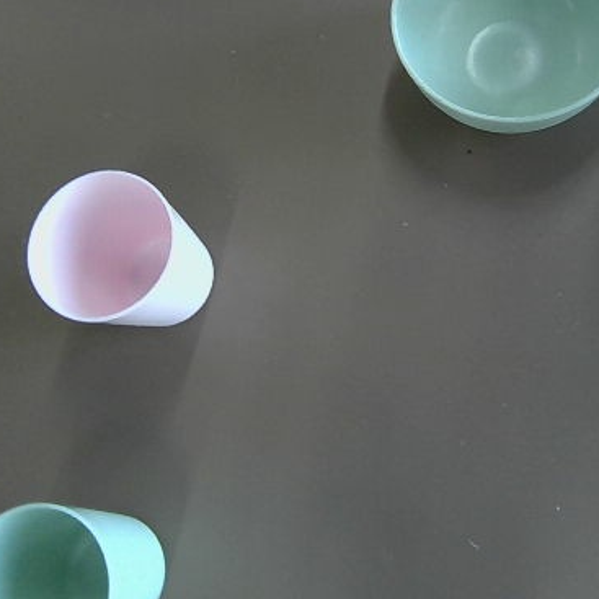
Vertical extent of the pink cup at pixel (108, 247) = 0.082 metres
